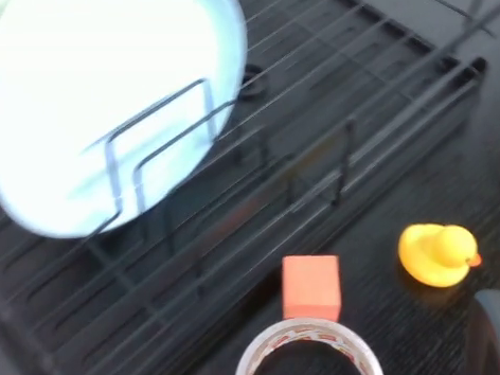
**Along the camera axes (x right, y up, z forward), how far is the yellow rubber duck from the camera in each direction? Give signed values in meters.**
[0.116, -0.054, 0.454]

